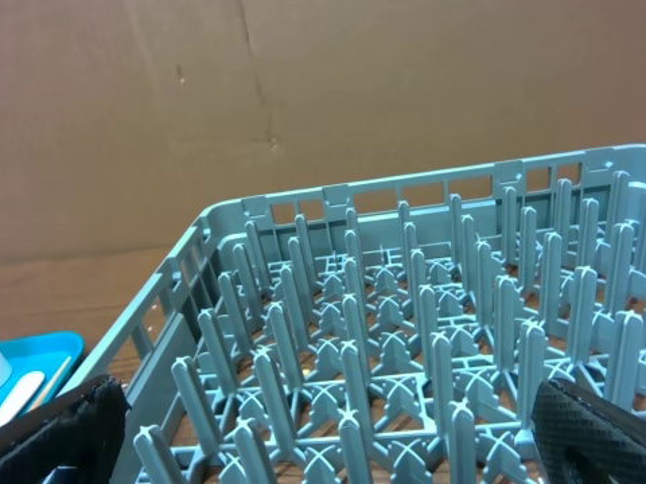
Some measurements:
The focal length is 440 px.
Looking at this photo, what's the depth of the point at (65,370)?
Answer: 41.5 centimetres
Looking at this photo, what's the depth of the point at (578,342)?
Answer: 31.7 centimetres
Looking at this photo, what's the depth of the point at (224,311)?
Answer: 45.6 centimetres
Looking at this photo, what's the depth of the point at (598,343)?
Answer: 33.4 centimetres
